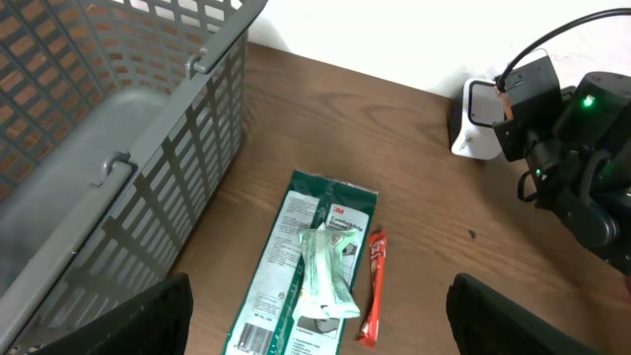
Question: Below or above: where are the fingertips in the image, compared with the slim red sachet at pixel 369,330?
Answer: The fingertips appear above the slim red sachet at pixel 369,330 in the image.

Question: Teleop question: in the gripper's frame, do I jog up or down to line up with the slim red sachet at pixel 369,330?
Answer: Move the gripper down.

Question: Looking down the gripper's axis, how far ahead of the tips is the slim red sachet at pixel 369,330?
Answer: Estimated 205 mm.

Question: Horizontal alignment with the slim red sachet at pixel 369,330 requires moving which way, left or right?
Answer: Easy: right.

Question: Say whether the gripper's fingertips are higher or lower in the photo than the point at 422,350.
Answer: In the photo, the gripper's fingertips appear higher than the point at 422,350.

